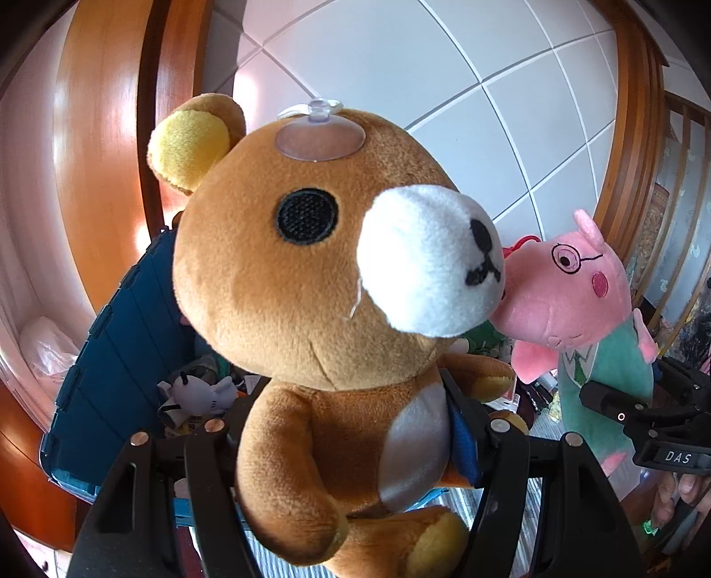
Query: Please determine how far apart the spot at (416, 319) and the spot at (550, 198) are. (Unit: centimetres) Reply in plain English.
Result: The real-world distance between the spot at (416, 319) and the spot at (550, 198) is approximately 111.7 cm.
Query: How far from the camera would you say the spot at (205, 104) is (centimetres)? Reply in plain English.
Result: The spot at (205, 104) appears at a camera distance of 6.9 cm.
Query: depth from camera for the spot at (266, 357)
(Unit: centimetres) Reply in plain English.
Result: Seen from the camera, the spot at (266, 357) lies at a depth of 7.1 cm.
